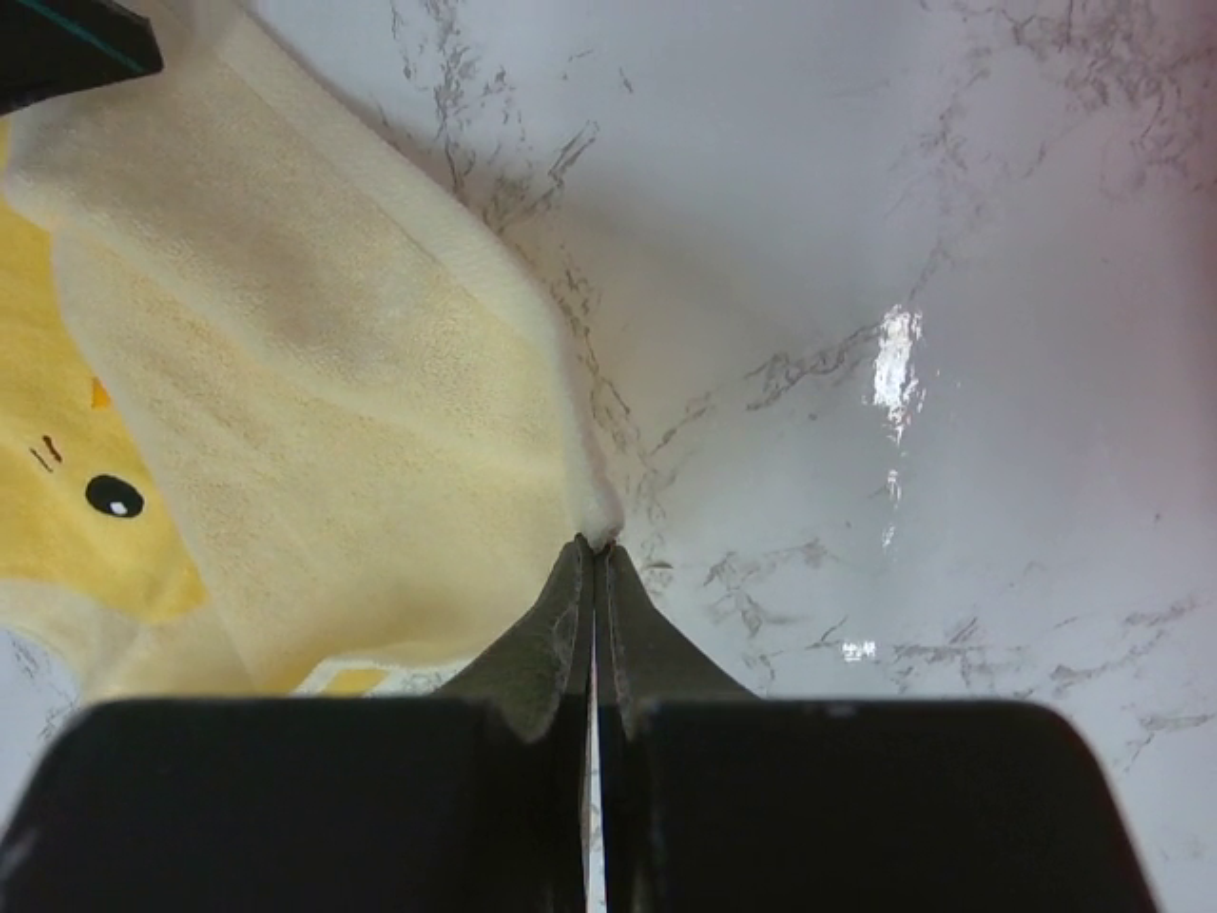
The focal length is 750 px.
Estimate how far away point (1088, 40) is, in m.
0.164
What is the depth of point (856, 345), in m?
0.198
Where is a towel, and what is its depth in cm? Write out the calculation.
Position in the image: (345, 385)
Edges: (82, 353), (567, 336)
Size in the image = √((567 − 82)² + (353 − 336)²) = 485 px
True size ≈ 14.5 cm
Depth = focal length × true size ÷ size in the image = 750 × 14.5 ÷ 485 = 22.4 cm
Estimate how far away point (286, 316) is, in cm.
20.6
